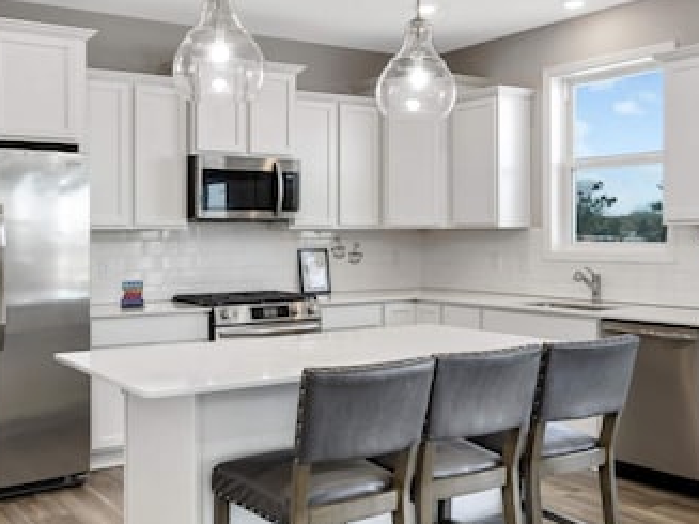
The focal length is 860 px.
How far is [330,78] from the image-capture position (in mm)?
6453

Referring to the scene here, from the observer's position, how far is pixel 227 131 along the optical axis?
17.9ft

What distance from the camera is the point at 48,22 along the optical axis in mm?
5210

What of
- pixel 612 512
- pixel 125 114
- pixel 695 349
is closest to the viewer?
pixel 612 512

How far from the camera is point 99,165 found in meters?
5.06

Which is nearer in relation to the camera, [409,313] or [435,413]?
[435,413]

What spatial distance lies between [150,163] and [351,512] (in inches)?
128

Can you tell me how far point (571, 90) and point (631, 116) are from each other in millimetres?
519

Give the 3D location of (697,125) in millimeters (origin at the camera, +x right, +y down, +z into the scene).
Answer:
(1845, -728, 4646)

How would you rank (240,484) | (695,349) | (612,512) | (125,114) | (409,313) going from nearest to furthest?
1. (240,484)
2. (612,512)
3. (695,349)
4. (125,114)
5. (409,313)

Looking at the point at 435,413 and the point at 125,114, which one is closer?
the point at 435,413

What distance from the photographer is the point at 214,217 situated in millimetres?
5394

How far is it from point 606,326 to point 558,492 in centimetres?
94

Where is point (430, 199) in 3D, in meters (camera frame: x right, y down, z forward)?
(0.58, -0.45, 6.22)

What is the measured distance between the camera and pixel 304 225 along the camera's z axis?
5.97 metres

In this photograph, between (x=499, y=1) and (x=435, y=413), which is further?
(x=499, y=1)

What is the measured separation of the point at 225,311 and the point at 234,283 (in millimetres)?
773

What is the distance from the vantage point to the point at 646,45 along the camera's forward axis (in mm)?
5197

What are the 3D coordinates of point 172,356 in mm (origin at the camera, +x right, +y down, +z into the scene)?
(-635, 335, 3065)

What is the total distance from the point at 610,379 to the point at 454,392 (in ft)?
2.39

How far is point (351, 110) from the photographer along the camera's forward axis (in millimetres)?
6185

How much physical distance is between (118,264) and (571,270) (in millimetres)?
2950

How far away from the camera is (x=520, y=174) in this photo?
6.01 meters
